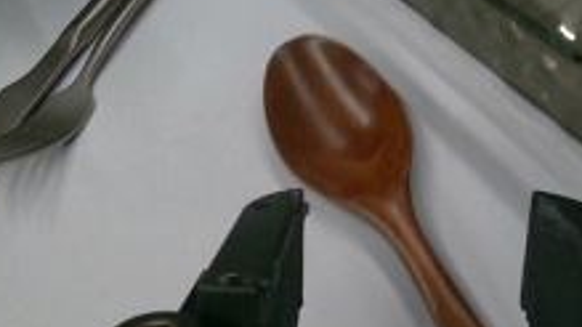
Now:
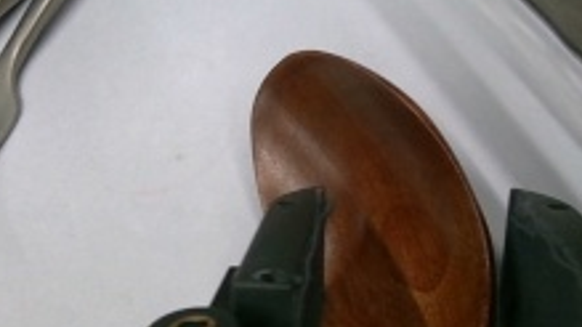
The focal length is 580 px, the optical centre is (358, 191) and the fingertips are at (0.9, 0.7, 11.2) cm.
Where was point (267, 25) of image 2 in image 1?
[250, 42]
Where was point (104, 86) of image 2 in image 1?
[148, 85]
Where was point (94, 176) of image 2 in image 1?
[146, 134]
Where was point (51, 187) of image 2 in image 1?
[120, 143]
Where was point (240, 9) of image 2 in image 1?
[232, 34]
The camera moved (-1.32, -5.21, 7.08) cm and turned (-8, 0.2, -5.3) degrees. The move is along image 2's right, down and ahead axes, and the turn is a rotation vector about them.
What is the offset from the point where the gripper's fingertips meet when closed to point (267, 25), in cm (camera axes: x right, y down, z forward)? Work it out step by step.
Same point in image 1: (250, 42)
Lens distortion: small
Without the rotation = (250, 42) rotated by (8, -0.2, 5.3) degrees = (261, -58)
Disparity in y = -58 - 25 = -83 px
Pixels from centre = -58 - 191 = -249 px
Depth = (focal length * move down - pixels from centre * move ahead) / disparity = (580 * (-5.21) - (-249) * 7.08) / (-83) = (-3021.8 - (-1762.92)) / (-83) = -1258.88 / (-83) = 15.2 cm
Right of the camera = (x - centre x) * depth / focal length = (267 - 358) * 15.2 / 580 = -2.4 cm
Down from the camera = (y - centre y) * depth / focal length = (25 - 191) * 15.2 / 580 = -4.4 cm
Offset = (right, down, depth) - fingertips = (-2.4, -4.4, 15.2) - (0.9, 0.7, 11.2) = (-3.3, -5.1, 4.0) cm
Would the fingertips close on that exact spot? no
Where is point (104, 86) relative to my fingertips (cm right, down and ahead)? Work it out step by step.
Same point in image 1: (148, 85)
Lens distortion: small
Without the rotation = (148, 85) rotated by (8, -0.2, 5.3) degrees = (152, -22)
Disparity in y = -22 - 86 = -108 px
Pixels from centre = -22 - 191 = -213 px
Depth = (focal length * move down - pixels from centre * move ahead) / disparity = (580 * (-5.21) - (-213) * 7.08) / (-108) = (-3021.8 - (-1508.04)) / (-108) = -1513.76 / (-108) = 14.0 cm
Right of the camera = (x - centre x) * depth / focal length = (104 - 358) * 14.0 / 580 = -6.1 cm
Down from the camera = (y - centre y) * depth / focal length = (86 - 191) * 14.0 / 580 = -2.5 cm
Offset = (right, down, depth) - fingertips = (-6.1, -2.5, 14.0) - (0.9, 0.7, 11.2) = (-7.0, -3.2, 2.8) cm
Would the fingertips close on that exact spot? no
